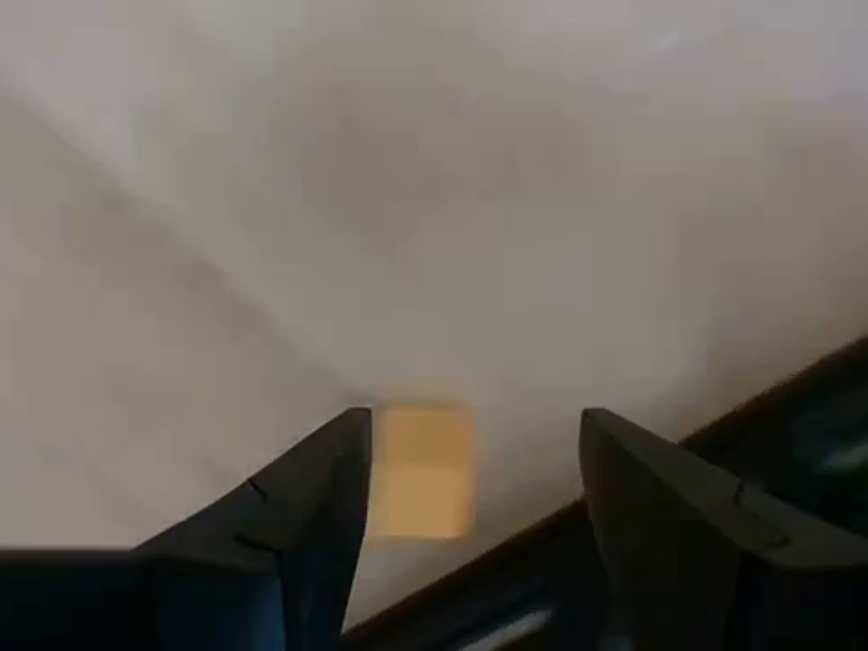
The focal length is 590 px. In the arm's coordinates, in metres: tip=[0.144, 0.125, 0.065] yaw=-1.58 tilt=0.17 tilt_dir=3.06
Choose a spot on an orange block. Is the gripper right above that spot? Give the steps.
Orange block: pixel (425, 472)
Going straight down, the gripper lands at: (461, 266)
Offset right in the image ≈ -0.010 m
Offset up in the image ≈ -0.053 m
Image right, in the arm's axes = (cos(yaw), sin(yaw)) = (cos(-1.58), sin(-1.58)) = (-0.009, -1.000)
Image up, in the arm's axes = (-sin(yaw), cos(yaw)) = (1.000, -0.009)
Move = offset right * image right + offset up * image up = -0.010 * (-0.009, -1.000) + (-0.053) * (1.000, -0.009) = (-0.053, 0.010) m
Target = tip + move = (0.144, 0.125) + (-0.053, 0.010) = (0.091, 0.135) m
Length of the move = sqrt((-0.053)^2 + 0.010^2) = 0.054 m
Lined up (within 0.02 m)? 0.054 >= 0.02, so no
